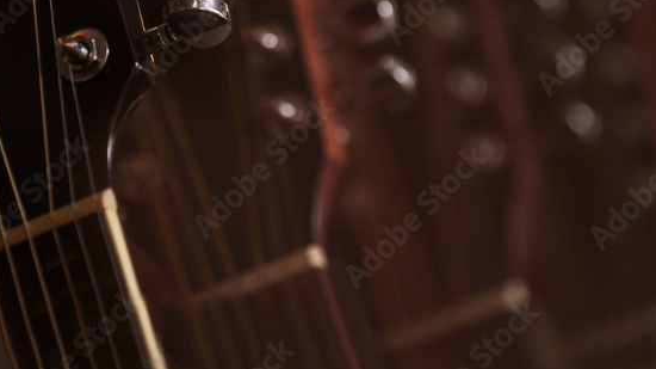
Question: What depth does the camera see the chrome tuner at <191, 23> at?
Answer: 43.1 centimeters

